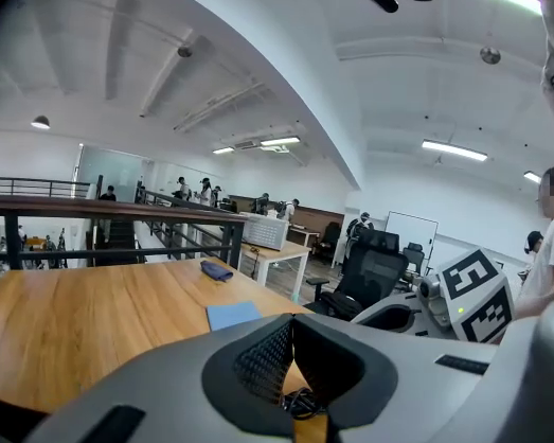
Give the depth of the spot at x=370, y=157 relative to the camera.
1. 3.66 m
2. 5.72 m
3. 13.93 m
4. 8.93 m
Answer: 1.
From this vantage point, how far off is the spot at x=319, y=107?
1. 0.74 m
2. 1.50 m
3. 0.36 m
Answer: 2.
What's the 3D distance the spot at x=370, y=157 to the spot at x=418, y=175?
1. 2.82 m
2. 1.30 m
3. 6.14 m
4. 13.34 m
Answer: 2.
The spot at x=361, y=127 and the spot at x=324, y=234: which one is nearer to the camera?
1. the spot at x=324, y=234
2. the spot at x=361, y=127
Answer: 2.
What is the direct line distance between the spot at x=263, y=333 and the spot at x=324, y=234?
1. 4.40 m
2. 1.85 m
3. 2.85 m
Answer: 1.
